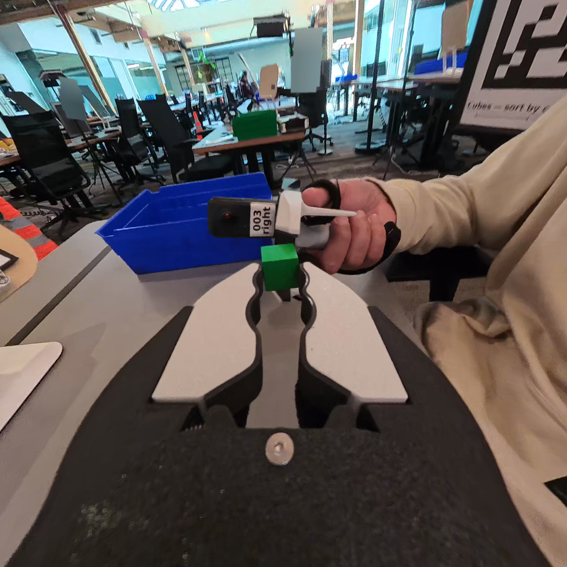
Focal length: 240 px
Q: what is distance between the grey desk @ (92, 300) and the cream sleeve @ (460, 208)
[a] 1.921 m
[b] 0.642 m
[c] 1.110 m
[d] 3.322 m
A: [b] 0.642 m
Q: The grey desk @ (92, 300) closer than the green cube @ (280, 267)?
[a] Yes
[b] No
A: [b] No
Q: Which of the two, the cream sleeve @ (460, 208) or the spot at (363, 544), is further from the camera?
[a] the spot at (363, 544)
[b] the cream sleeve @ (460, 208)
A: [b] the cream sleeve @ (460, 208)
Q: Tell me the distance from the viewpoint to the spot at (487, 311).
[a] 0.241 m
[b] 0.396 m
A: [b] 0.396 m
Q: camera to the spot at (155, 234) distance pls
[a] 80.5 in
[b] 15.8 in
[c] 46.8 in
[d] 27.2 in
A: [b] 15.8 in
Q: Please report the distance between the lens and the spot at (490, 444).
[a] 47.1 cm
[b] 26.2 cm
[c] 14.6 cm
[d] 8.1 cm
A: [b] 26.2 cm
